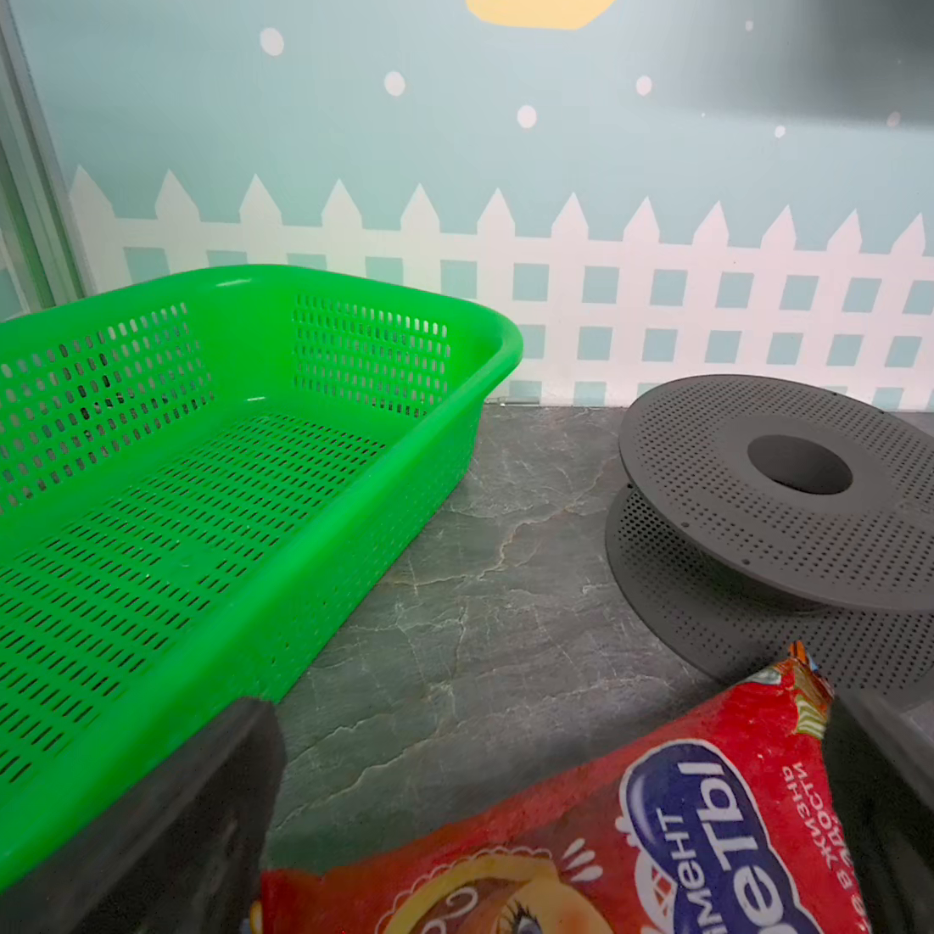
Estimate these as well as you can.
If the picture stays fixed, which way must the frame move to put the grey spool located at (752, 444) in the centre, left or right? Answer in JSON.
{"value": "right"}
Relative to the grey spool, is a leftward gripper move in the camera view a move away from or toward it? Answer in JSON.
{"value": "away from"}
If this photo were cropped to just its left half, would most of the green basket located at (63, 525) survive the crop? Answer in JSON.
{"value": "yes"}
